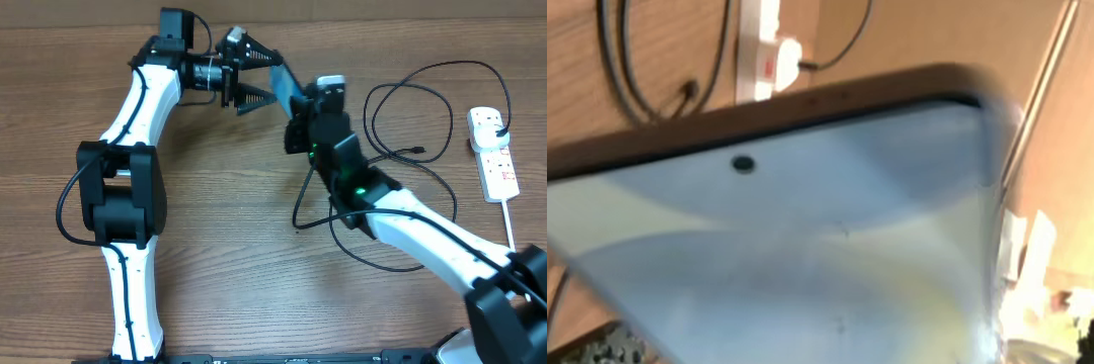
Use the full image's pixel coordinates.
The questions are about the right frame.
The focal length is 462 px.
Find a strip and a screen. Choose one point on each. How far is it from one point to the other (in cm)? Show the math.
Strip: pixel (760, 54), depth ≈ 48.0 cm
Screen: pixel (808, 238), depth ≈ 7.3 cm
Difference across the image ≈ 17.4 cm
Depth difference = 48.0 - 7.3 = 40.7 cm
Total distance = sqrt(difference across the image^2 + depth difference^2) = sqrt(17.4^2 + 40.7^2) = 44.3 cm
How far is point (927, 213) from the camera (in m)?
0.070
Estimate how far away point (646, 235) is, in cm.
7.1
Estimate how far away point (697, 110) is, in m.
0.421
